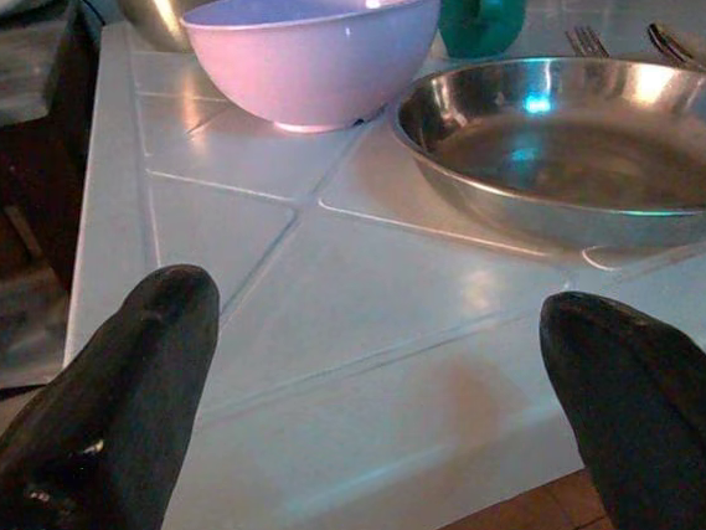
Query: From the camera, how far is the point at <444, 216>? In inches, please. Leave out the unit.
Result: 8.0
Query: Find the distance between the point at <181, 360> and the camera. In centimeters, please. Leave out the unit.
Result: 8.1
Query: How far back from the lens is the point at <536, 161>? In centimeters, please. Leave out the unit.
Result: 23.4
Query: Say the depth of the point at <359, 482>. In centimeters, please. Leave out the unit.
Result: 12.1
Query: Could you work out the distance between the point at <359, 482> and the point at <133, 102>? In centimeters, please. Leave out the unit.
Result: 33.8
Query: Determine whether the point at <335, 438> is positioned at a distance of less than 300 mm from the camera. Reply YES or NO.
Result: YES
